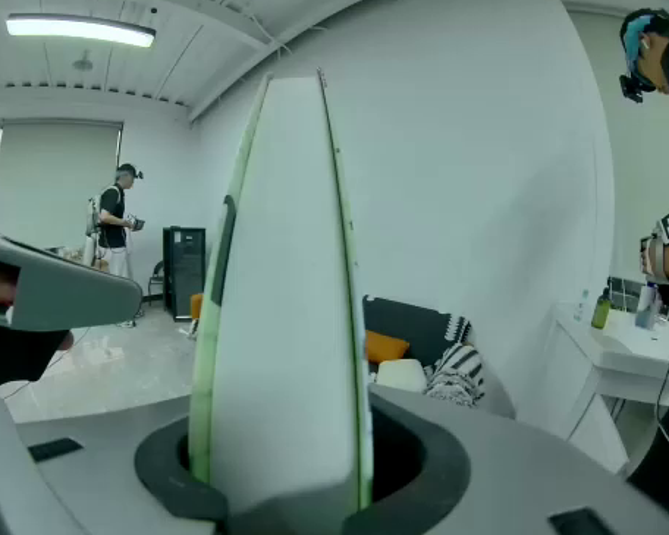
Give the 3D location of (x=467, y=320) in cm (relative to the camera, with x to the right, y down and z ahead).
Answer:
(64.6, 24.9, 100.0)

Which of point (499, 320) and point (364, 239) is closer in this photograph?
point (499, 320)

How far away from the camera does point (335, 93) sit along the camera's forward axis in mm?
1328

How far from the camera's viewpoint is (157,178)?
2.359 meters

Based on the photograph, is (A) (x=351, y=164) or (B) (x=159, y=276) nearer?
(A) (x=351, y=164)

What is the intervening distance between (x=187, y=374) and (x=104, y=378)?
2.080 ft

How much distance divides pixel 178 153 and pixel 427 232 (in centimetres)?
341.8

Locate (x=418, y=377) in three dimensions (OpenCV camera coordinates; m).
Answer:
(0.338, 0.424, 0.802)

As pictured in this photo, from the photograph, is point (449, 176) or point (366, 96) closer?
point (449, 176)

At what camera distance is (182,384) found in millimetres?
1159

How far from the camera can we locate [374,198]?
4.128 feet

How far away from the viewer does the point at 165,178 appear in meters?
2.437

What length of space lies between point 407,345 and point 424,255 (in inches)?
18.09

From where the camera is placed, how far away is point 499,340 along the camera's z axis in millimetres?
926

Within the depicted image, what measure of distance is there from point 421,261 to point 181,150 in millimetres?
3479

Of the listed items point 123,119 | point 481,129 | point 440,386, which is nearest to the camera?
point 440,386

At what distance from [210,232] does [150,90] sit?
226.5cm

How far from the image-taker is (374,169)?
4.065ft

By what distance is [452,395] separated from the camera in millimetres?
594

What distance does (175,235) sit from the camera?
196.9 centimetres

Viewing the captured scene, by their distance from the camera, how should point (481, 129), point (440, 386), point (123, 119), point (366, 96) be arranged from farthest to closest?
1. point (123, 119)
2. point (366, 96)
3. point (481, 129)
4. point (440, 386)

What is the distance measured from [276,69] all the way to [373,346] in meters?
2.468

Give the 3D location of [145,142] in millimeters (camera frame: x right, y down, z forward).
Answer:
(-2534, -1777, 2155)
